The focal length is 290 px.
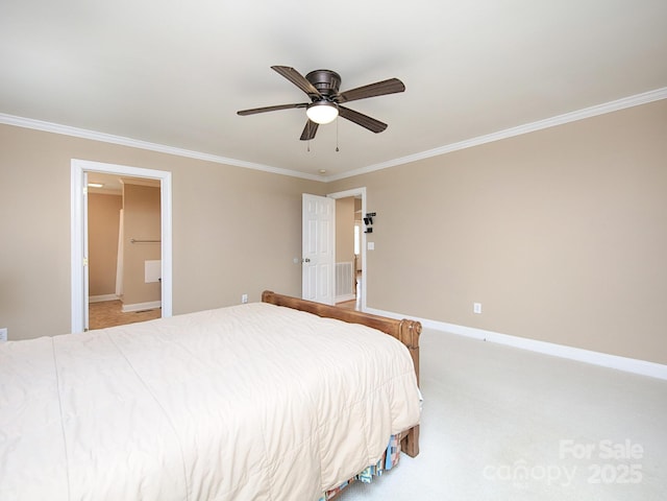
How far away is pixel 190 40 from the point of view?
1902 mm

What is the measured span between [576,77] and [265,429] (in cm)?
328

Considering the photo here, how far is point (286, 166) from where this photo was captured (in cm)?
491

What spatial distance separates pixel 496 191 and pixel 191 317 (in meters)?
3.59

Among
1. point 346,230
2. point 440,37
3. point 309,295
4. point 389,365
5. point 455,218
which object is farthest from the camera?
point 346,230

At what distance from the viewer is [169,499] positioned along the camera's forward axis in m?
0.77

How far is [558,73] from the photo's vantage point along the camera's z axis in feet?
7.52

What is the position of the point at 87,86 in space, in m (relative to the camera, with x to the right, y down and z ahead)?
(-2.06, -1.37, 2.42)

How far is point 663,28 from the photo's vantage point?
5.97 ft

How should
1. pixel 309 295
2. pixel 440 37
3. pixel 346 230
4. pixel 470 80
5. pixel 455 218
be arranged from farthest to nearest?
pixel 346 230
pixel 309 295
pixel 455 218
pixel 470 80
pixel 440 37

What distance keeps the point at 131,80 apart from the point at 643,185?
459cm

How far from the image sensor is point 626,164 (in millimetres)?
2756

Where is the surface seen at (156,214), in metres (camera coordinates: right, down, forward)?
(-3.57, -0.73, 5.86)

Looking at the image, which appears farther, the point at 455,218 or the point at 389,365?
the point at 455,218

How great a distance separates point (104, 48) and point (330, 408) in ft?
8.74

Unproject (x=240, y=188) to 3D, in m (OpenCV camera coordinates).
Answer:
(-1.47, -0.98, 4.57)

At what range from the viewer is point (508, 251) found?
3475 mm

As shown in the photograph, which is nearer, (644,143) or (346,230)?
(644,143)

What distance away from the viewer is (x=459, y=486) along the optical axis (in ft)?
4.79

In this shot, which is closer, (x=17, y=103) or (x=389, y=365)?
(x=389, y=365)

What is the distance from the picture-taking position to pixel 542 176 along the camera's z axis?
3.22 meters

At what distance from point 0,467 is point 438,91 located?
314cm

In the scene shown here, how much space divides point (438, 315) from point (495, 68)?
118 inches
